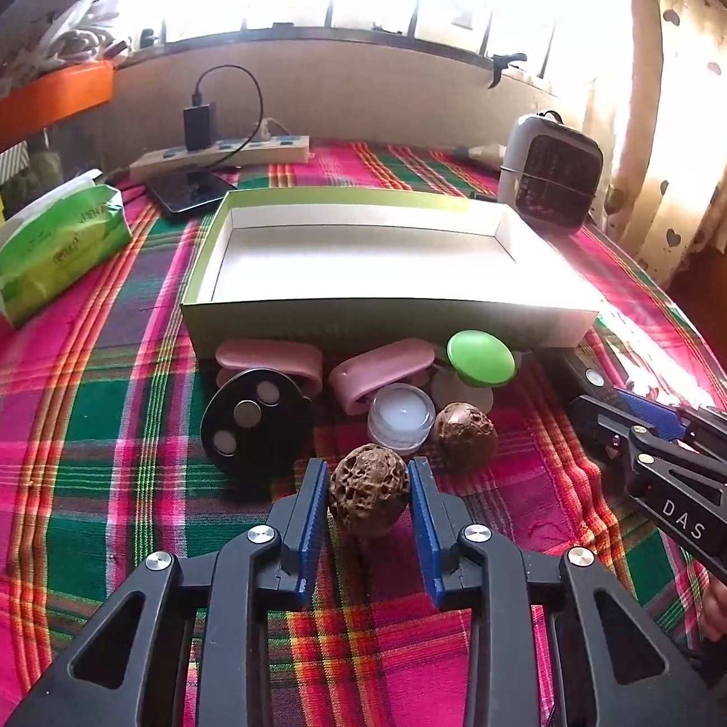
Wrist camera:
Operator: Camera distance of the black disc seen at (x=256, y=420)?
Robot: 11.5 cm.
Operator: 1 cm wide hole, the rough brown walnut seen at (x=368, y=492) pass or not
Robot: No.
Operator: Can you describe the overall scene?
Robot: A gripper with blue-lined jaws reaches over a table covered in a colourful plaid cloth, where walnut-like objects, pink items, a black disc and a small clear container sit in front of an open, empty box. Another gripper marked DAS is at the right. Behind the box are a power strip, a phone and a grey-and-black device, with a bright window at the back.
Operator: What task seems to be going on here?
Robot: A gripper seems to be picking up a walnut-like object, perhaps to put it in the open box.
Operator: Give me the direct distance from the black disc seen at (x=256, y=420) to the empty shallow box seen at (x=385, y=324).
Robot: 7.2 cm.
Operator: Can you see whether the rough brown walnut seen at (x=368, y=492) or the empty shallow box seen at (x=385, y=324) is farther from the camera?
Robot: The empty shallow box.
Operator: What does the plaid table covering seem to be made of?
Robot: It seems to be made of woven fabric.
